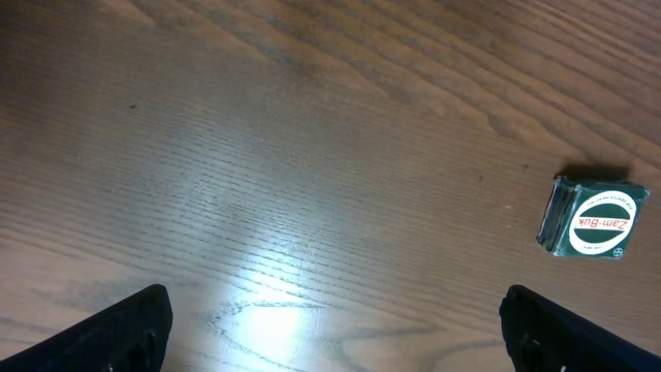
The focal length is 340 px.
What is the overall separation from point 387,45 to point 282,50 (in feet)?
0.239

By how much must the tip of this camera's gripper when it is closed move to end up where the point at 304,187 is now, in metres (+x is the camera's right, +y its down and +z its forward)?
(-0.021, -0.033, 0.163)

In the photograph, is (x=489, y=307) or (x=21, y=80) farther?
(x=489, y=307)

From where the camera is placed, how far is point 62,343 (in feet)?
0.203

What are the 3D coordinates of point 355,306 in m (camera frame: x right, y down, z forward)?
(0.020, 0.105, 0.295)

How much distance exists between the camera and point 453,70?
0.794 feet

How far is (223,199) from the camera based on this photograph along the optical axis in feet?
0.835

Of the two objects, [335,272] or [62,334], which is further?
[335,272]

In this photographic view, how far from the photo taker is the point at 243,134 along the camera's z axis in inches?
9.51

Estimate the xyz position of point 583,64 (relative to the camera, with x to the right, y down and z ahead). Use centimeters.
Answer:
(18.7, -9.2, 24.9)

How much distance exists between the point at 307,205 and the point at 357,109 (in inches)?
3.25

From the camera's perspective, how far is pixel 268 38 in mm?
224

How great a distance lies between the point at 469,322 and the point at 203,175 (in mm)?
270

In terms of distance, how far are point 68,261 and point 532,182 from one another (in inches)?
14.77

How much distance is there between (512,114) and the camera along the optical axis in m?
0.256

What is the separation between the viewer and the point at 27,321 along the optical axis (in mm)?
269

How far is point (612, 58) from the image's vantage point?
250mm

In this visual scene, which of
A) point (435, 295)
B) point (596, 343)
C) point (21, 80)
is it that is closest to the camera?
point (596, 343)

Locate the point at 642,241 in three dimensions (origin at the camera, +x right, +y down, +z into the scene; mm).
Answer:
(283, 50, 303)

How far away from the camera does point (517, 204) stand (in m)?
0.280

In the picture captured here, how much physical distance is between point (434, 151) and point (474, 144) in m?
0.032

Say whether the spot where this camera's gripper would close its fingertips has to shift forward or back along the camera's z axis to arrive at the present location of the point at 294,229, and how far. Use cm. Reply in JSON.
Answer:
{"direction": "forward", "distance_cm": 17.2}

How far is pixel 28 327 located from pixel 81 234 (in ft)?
0.324

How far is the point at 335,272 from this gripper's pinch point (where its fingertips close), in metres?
0.191

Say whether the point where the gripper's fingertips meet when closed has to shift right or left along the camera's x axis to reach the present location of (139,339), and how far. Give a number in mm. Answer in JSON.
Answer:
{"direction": "left", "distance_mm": 46}

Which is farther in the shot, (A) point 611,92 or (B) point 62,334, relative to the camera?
(A) point 611,92

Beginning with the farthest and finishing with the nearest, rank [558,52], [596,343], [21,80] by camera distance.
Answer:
[558,52] → [21,80] → [596,343]
